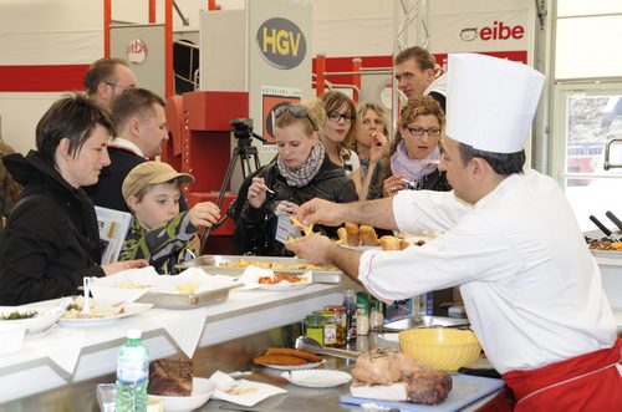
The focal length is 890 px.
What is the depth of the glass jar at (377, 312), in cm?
323.0
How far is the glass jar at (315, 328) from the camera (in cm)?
290.0
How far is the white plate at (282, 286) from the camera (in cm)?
292.4
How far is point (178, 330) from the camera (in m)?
2.396
